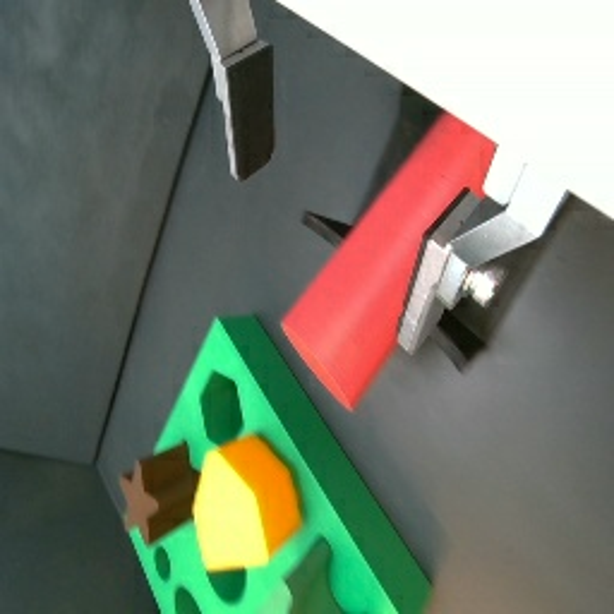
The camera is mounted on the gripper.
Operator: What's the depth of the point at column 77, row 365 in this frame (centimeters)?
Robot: 47.8 cm
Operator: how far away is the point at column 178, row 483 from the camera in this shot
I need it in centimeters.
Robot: 32.4 cm
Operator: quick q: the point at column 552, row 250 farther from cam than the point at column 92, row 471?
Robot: no
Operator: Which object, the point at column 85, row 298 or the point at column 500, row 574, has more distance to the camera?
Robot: the point at column 85, row 298
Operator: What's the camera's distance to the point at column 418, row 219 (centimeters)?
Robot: 20.2 cm
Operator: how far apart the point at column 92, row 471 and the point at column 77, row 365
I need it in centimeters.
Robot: 13.1 cm
